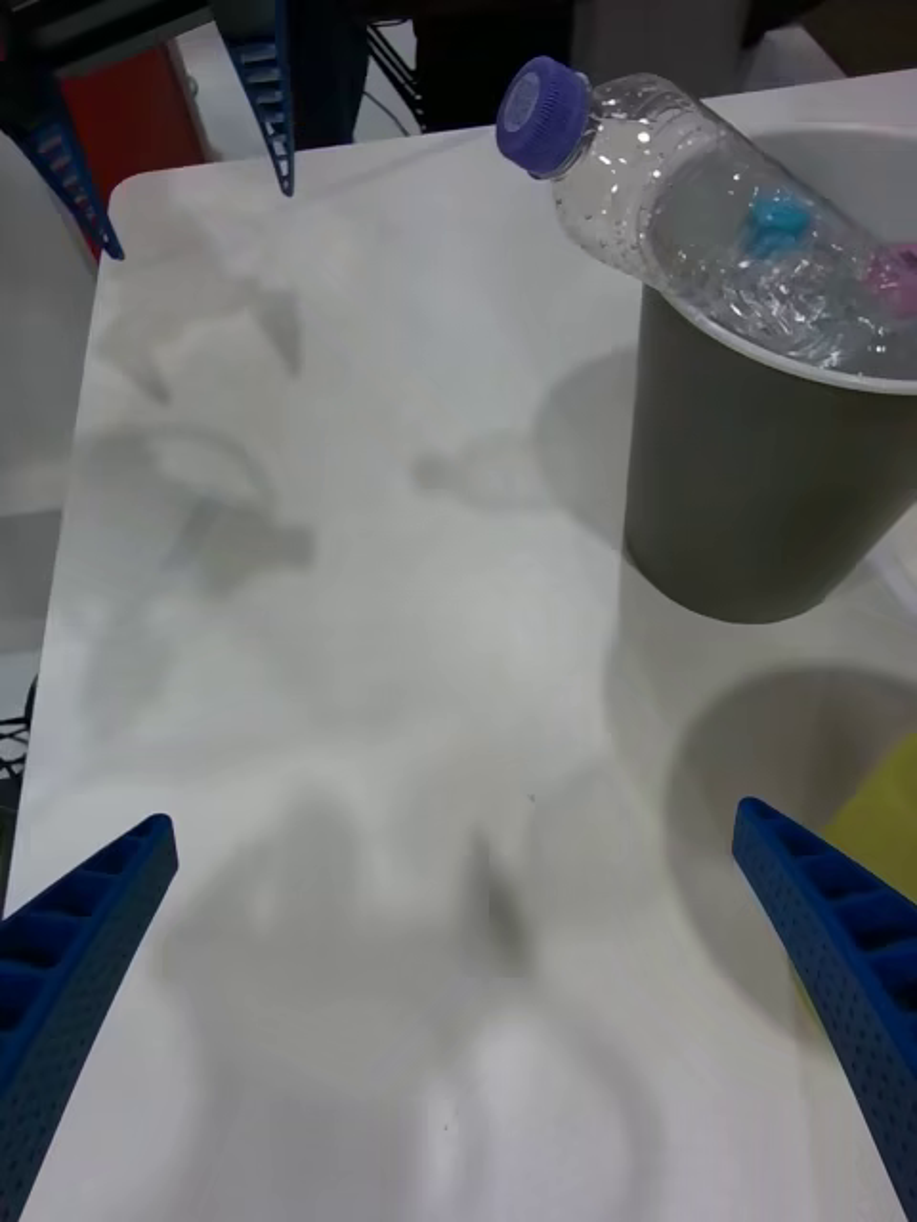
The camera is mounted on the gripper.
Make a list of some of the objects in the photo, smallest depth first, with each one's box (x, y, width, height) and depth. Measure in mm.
1. clear plastic bottle: [497, 57, 420, 319]; 269 mm
2. gray trash bin: [625, 126, 292, 496]; 375 mm

